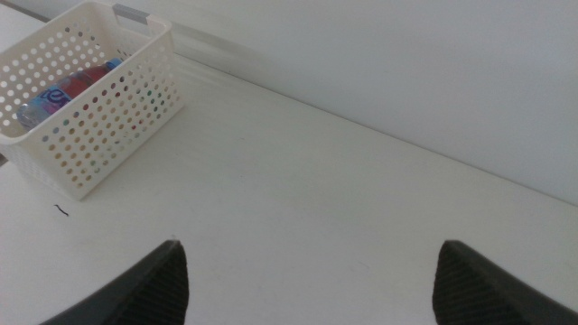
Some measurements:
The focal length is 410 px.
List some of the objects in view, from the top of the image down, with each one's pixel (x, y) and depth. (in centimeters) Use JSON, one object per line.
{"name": "plastic bottle", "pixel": [32, 113], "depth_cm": 57.4}
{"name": "white plastic basket", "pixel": [76, 148], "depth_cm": 52.3}

